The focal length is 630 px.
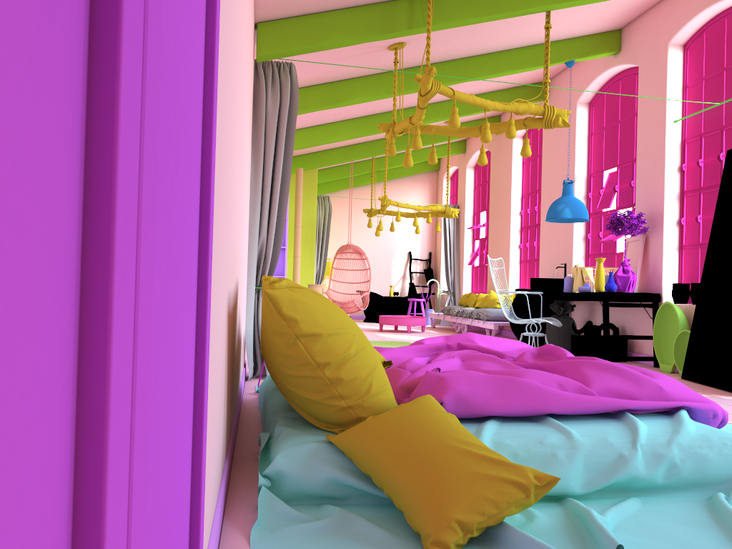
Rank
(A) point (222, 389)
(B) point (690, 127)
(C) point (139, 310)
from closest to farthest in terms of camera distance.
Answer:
(C) point (139, 310), (A) point (222, 389), (B) point (690, 127)

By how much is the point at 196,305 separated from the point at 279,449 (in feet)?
3.82

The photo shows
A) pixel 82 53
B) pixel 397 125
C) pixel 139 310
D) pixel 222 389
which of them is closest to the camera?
pixel 82 53

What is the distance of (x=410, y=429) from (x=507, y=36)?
6.19 m

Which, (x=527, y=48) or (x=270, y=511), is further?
(x=527, y=48)

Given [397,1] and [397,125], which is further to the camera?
[397,125]

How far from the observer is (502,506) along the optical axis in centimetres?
191

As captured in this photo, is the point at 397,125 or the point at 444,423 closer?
the point at 444,423

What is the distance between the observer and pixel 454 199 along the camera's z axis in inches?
607

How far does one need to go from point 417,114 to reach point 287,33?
1289mm

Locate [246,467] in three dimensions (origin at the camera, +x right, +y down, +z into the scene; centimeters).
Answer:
(-50, 78, 267)

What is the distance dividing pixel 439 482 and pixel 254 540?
585 mm

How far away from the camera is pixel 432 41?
6745 millimetres

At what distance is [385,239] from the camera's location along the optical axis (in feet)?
52.1

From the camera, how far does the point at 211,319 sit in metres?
1.50

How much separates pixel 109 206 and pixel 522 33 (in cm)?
753

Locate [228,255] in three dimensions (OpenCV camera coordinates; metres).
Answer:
(-0.47, -0.09, 2.16)

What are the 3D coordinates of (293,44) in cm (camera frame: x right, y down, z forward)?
(-60, -197, 526)

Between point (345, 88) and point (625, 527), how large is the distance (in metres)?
6.20

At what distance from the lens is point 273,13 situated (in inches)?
202

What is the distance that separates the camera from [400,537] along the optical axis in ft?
6.45

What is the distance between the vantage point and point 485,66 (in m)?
7.66

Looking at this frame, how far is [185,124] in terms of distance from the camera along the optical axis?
3.34 ft
